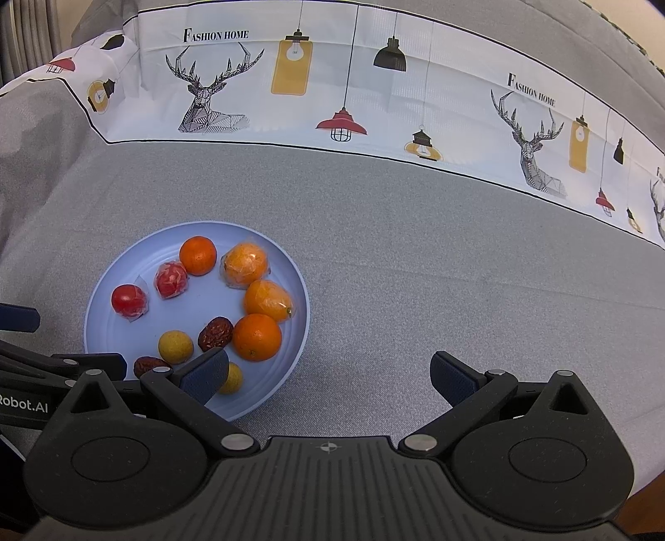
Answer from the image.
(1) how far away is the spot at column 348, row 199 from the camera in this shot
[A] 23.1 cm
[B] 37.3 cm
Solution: B
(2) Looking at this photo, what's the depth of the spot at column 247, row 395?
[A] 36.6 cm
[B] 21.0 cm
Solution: B
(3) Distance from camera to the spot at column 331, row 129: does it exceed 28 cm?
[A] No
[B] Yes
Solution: B
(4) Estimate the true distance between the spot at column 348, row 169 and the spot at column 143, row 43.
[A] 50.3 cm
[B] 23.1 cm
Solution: A
